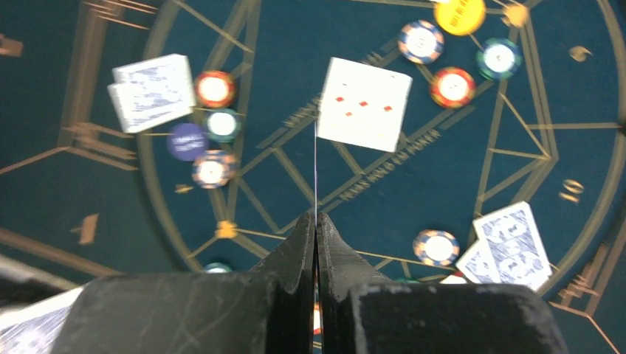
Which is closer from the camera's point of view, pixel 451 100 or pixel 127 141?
pixel 451 100

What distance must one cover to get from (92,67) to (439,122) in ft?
1.45

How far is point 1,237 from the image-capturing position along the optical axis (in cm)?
45.9

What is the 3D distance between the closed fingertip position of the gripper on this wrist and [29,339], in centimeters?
17.8

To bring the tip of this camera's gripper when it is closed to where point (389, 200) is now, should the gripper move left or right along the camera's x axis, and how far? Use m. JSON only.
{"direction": "right", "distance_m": 0.084}

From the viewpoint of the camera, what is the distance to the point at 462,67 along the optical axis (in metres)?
0.35

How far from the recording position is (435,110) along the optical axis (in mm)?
359

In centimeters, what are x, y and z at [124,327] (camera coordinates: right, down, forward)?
(-1.9, 1.4, 3.1)

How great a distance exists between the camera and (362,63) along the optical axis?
1.196 ft

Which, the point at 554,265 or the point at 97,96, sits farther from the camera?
the point at 97,96

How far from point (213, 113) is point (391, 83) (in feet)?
0.69

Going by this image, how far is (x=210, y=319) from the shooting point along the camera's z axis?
0.104ft

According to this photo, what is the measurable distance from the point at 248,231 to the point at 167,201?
0.375 feet

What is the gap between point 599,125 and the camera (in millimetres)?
337

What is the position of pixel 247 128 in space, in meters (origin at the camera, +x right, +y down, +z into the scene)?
(-0.087, -0.064, 0.391)

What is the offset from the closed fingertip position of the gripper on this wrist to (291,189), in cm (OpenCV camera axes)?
(-3.1, -1.6, 24.3)

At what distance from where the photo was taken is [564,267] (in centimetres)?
35.6

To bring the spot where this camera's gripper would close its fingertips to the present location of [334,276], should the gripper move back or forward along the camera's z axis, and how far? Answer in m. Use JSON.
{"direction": "back", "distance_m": 0.071}

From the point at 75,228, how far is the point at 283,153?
1.036 ft

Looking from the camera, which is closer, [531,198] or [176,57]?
[531,198]

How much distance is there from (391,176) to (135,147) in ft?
1.08

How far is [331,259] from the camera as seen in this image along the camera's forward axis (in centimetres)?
8.9

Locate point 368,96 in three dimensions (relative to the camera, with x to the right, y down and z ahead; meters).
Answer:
(0.057, -0.098, 0.367)

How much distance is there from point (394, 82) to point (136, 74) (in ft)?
1.05

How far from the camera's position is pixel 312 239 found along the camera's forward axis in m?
0.11
